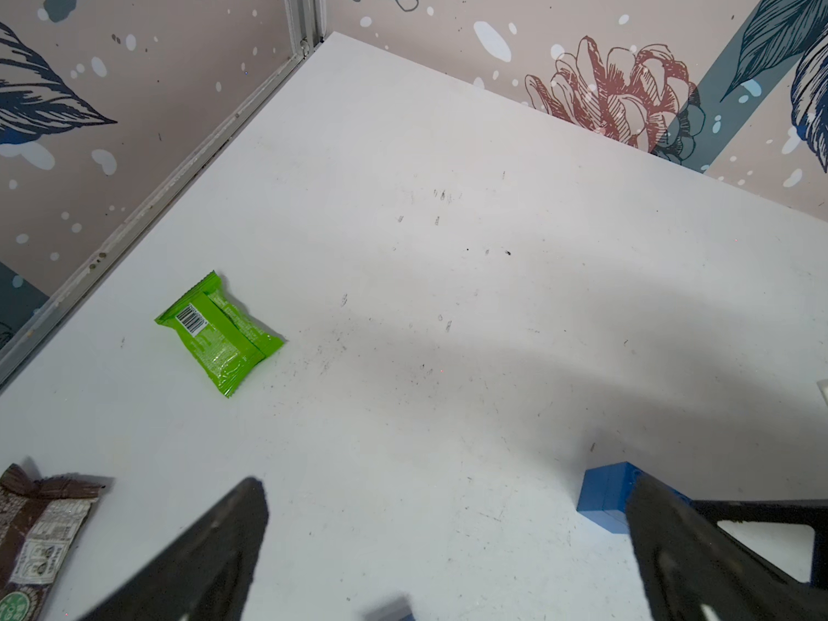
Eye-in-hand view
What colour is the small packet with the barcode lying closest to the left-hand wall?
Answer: Bright green
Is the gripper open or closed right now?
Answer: Open
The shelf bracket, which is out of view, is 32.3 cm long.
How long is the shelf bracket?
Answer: 32.3 cm
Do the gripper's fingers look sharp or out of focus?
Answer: Out of focus
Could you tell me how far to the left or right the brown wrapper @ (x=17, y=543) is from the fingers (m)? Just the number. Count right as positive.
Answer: -0.244
